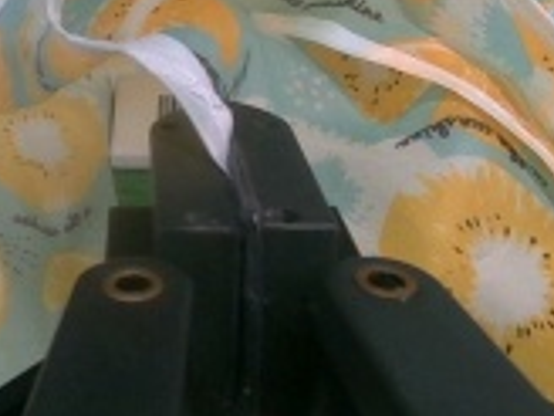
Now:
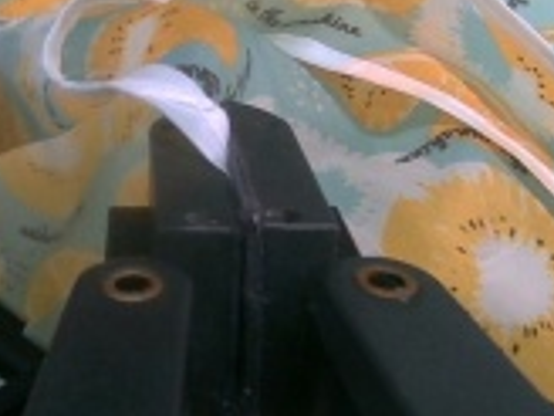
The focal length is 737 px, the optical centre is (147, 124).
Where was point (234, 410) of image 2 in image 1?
on the gripper
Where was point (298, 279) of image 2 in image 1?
on the gripper
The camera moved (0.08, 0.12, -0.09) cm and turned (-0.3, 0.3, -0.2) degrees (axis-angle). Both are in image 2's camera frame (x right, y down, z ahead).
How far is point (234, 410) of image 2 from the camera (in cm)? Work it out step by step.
In image 1: it moves with the camera, so can't triangulate
Depth ≈ 8.3 cm
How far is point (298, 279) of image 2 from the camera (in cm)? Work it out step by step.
In image 1: it moves with the camera, so can't triangulate
Depth ≈ 8.0 cm
